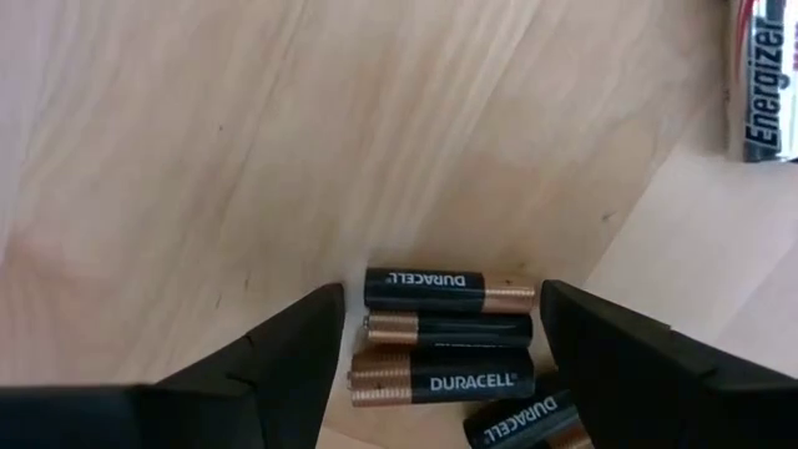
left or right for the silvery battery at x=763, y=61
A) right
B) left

A)

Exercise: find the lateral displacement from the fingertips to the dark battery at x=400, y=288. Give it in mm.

10 mm to the left

